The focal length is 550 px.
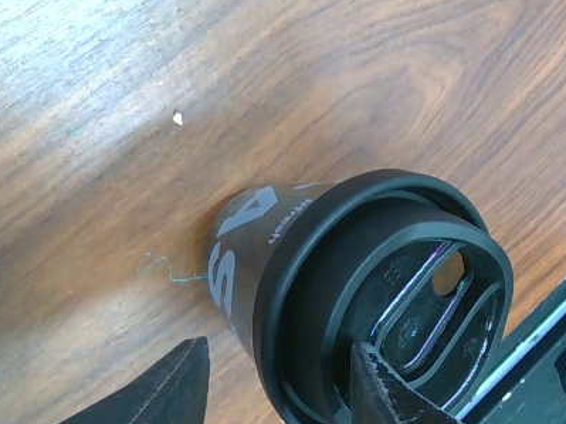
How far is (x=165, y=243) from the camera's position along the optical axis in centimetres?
22.9

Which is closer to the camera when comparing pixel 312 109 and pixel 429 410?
pixel 429 410

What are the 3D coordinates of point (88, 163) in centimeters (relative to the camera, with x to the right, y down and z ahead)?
(-7.2, -1.8, 21.1)

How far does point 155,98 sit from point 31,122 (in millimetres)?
45

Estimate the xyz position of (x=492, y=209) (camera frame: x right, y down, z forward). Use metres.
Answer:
(0.121, -0.002, 0.315)

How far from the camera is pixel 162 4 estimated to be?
0.215 m

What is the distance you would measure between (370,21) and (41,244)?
170 mm

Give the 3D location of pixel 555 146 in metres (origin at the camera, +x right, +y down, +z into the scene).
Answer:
(0.165, -0.040, 0.332)

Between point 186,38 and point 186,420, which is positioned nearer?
point 186,420

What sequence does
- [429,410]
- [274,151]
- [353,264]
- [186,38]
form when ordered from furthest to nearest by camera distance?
1. [274,151]
2. [186,38]
3. [353,264]
4. [429,410]

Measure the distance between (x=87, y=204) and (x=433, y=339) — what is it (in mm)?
136

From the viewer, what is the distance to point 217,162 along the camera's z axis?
23.4 cm

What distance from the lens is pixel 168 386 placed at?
0.106 metres

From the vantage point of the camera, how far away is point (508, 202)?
1.051 feet

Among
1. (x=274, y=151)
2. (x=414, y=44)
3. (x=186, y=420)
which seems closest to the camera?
(x=186, y=420)

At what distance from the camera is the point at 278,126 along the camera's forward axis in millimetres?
245

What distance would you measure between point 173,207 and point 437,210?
11.4 cm

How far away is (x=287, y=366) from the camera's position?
0.488 feet

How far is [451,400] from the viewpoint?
16.8 cm

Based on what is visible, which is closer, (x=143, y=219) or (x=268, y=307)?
(x=268, y=307)

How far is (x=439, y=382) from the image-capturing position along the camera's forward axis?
0.542ft

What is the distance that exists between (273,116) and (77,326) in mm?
118

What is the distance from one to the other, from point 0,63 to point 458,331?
0.173 m
